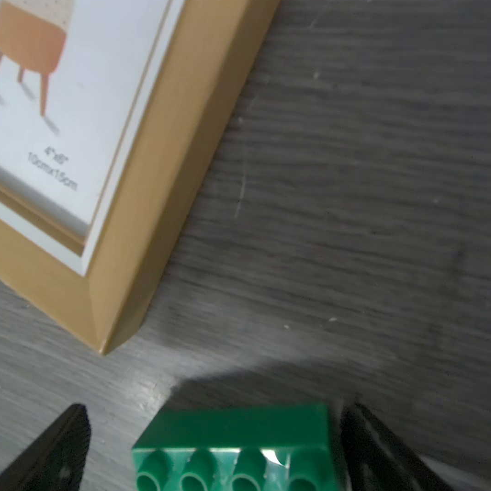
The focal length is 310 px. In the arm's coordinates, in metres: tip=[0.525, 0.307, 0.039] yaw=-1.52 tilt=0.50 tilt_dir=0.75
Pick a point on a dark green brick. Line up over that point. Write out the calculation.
Dark green brick: at (236, 461)
Spot straight below the gripper: (238, 389)
Error right in the picture ≈ 0.006 m
Error up in the picture ≈ -0.009 m
Picture right, in the arm's axes = (cos(yaw), sin(yaw)) = (cos(-1.52), sin(-1.52)) = (0.051, -0.999)
Picture up, in the arm's axes = (-sin(yaw), cos(yaw)) = (0.999, 0.051)
Move = error right · picture right + error up · picture up = 0.006 · (0.051, -0.999) + (-0.009) · (0.999, 0.051) = (-0.009, -0.006) m
Target = tip + move = (0.525, 0.307) + (-0.009, -0.006) = (0.516, 0.301) m
Length of the move = √((-0.009)² + (-0.006)²) = 0.011 m
Already lined up (within 0.02 m)? 0.011 < 0.02, so yes
